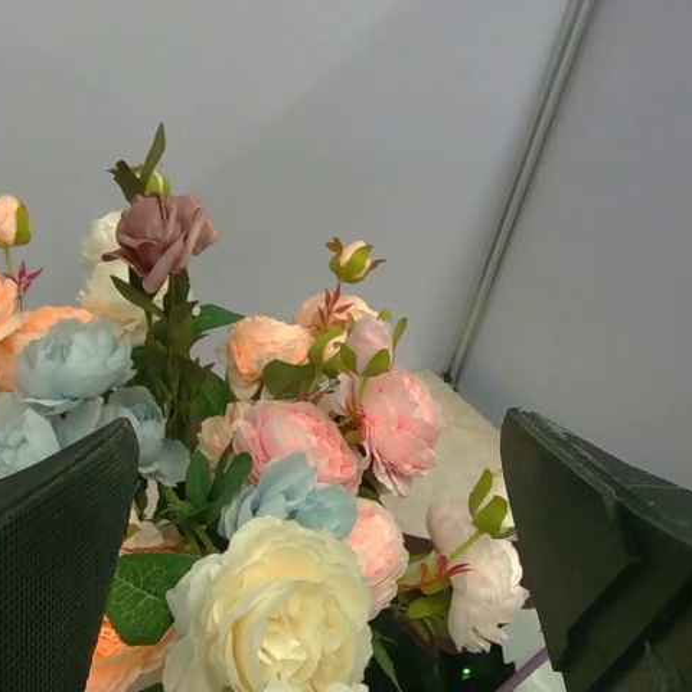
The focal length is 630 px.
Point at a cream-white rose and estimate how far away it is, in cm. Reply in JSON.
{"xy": [268, 601], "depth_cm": 19.5}
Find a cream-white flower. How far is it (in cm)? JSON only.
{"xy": [489, 594], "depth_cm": 29.3}
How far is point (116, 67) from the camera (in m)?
0.65
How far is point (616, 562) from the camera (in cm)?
9.3
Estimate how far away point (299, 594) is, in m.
0.20
